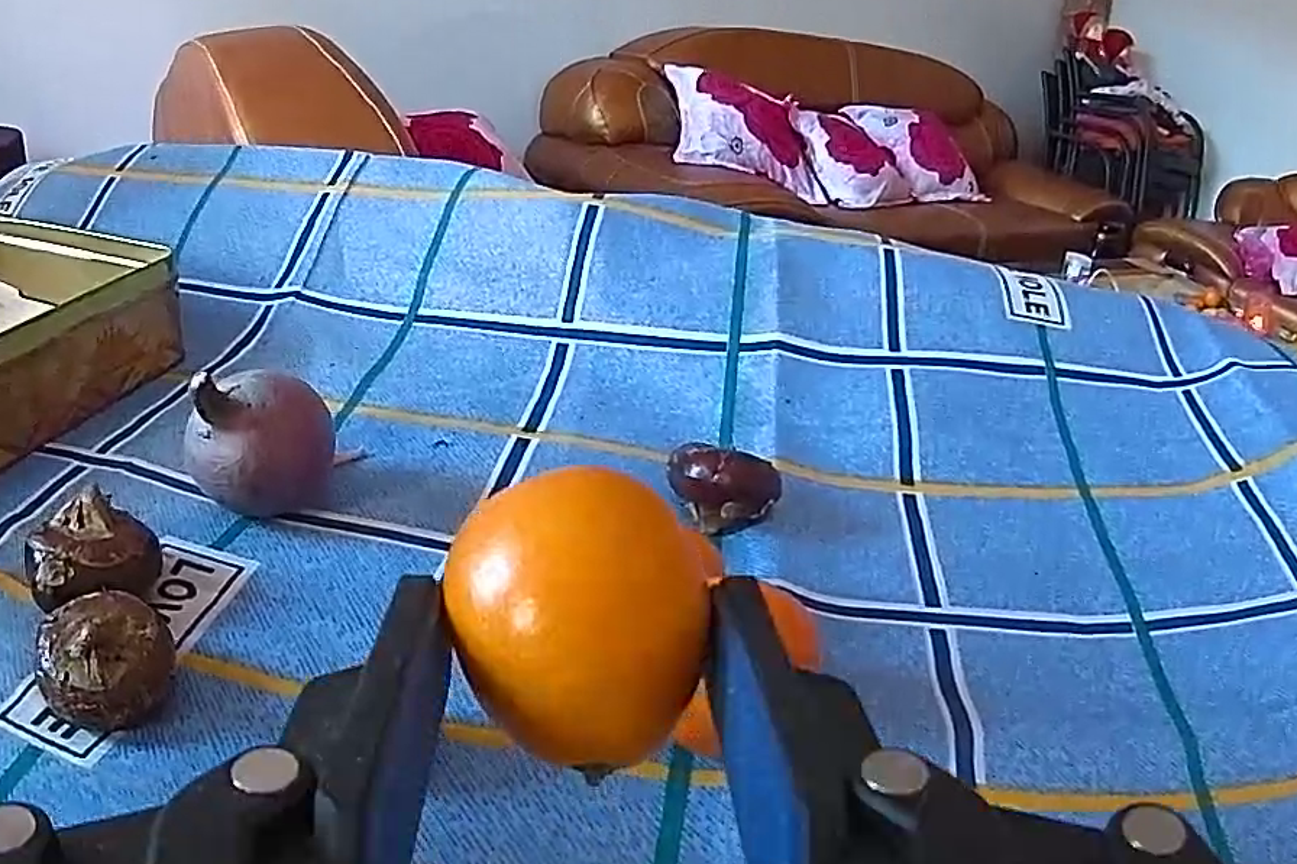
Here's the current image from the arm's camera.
The span of the smooth orange fruit at (572,581) from edge to edge is 3 centimetres.
The range from the camera to the blue checked cloth is 28 centimetres.
In camera coordinates, the smooth orange fruit at (572,581) has a depth of 10 centimetres.
